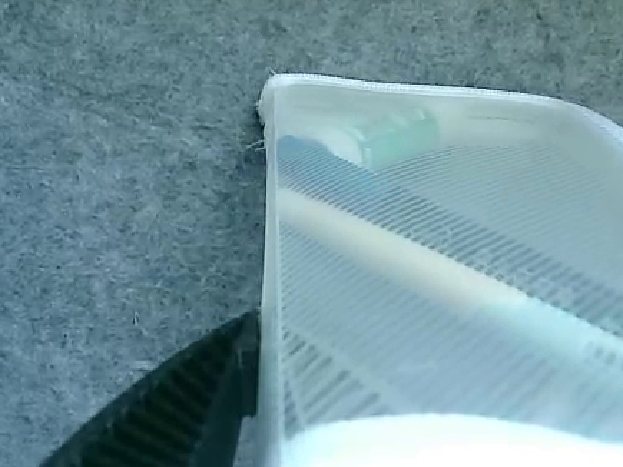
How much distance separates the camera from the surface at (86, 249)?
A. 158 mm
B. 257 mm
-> B
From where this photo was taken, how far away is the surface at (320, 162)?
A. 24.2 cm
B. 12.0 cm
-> A
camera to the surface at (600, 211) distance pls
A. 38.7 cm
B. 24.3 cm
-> B
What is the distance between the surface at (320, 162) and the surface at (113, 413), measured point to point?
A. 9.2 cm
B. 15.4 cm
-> B
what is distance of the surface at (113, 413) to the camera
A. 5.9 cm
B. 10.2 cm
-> B
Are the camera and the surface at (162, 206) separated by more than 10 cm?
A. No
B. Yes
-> B
